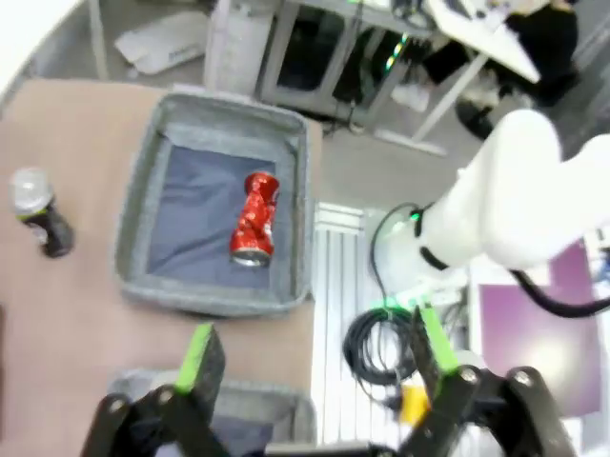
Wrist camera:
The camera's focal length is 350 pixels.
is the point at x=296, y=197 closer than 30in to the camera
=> yes
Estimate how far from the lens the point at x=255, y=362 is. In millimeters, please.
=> 416mm
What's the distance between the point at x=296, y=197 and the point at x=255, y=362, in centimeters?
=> 22.6cm
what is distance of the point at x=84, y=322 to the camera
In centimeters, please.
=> 37.1cm
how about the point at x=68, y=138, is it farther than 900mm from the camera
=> no
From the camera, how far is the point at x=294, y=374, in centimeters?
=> 42.2cm
